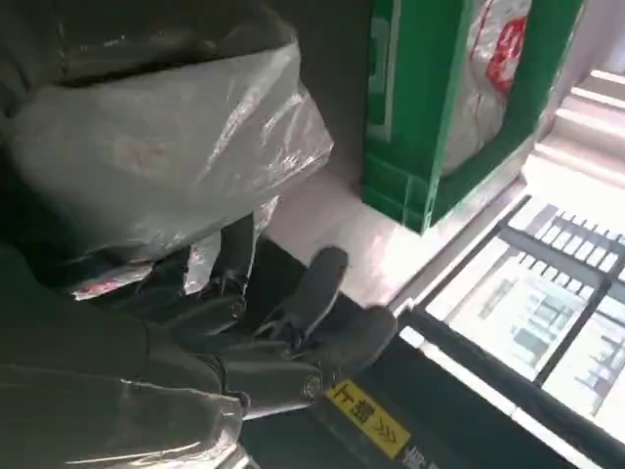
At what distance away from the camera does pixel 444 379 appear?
308mm

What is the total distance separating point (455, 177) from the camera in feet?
1.752

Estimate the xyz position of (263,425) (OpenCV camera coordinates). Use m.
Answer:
(-0.035, 0.133, 0.290)

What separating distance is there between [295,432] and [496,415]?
0.136m

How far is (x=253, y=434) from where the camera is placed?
0.939ft

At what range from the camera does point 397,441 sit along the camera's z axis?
0.279 m

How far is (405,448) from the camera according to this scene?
276 millimetres

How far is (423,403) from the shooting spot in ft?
0.973

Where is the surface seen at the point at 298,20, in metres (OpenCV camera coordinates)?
(-0.011, -0.154, 0.302)

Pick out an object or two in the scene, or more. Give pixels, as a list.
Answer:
- crinkled parcel [163, 147]

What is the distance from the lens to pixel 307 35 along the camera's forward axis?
31.7 centimetres

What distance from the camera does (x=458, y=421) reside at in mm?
287
